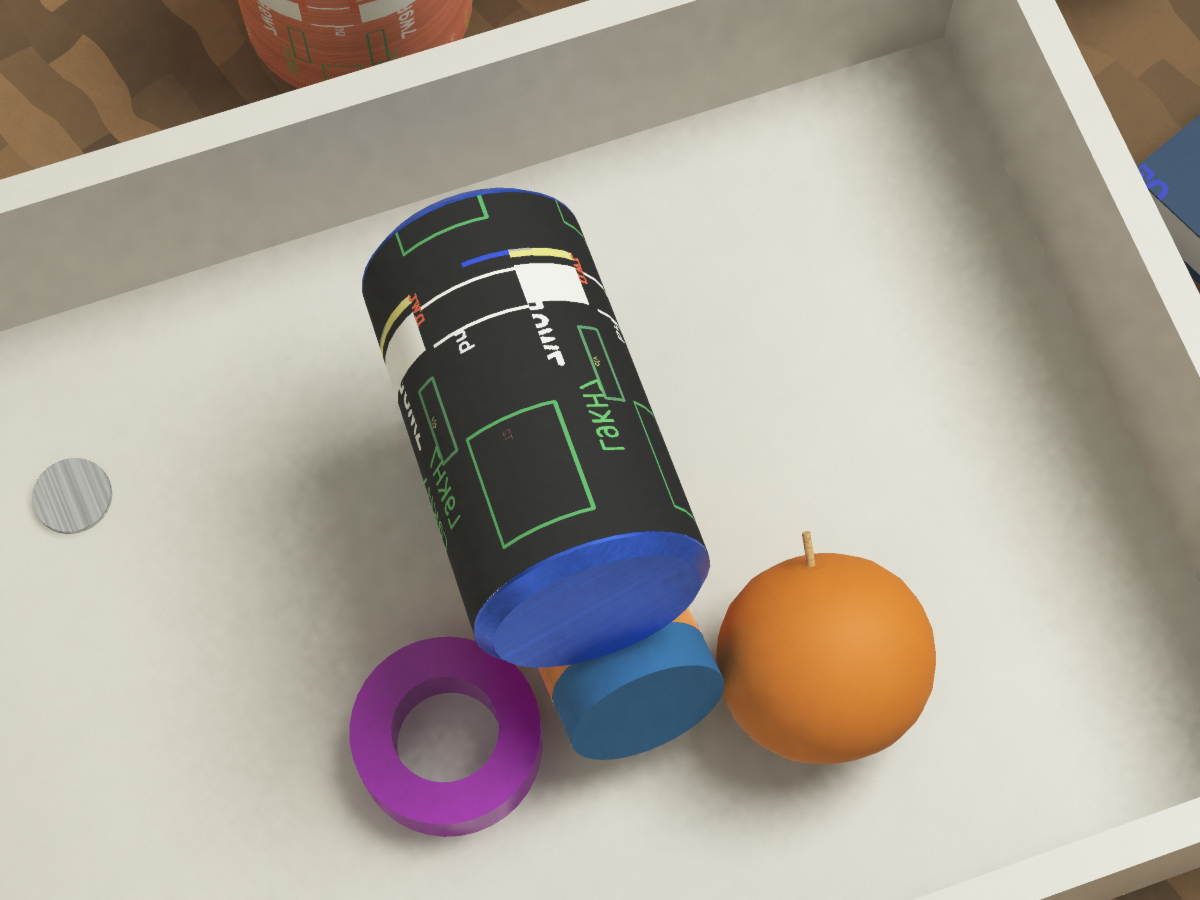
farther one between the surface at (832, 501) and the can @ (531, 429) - the surface at (832, 501)
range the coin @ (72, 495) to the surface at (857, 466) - 25 centimeters
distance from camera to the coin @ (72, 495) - 70 centimeters
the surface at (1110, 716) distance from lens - 67 centimeters
